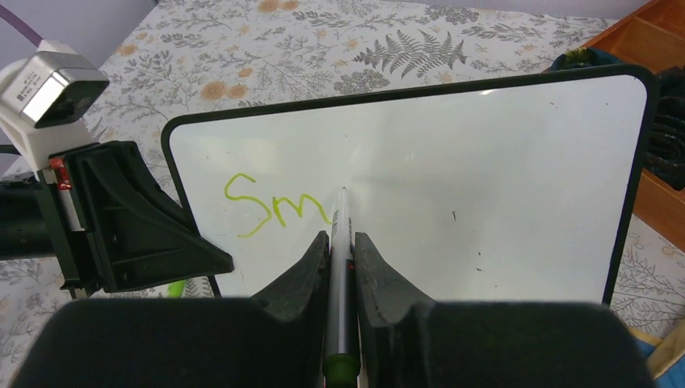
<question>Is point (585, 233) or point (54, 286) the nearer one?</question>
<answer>Going with point (585, 233).</answer>
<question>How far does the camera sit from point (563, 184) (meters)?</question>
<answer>That's 0.227 m.</answer>
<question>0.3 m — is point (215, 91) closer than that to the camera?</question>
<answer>no</answer>
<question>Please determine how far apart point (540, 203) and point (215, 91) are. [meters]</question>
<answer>It comes to 0.460 m.</answer>
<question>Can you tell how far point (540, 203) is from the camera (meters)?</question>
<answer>Looks like 0.234 m.</answer>
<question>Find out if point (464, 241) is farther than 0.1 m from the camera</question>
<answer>yes</answer>
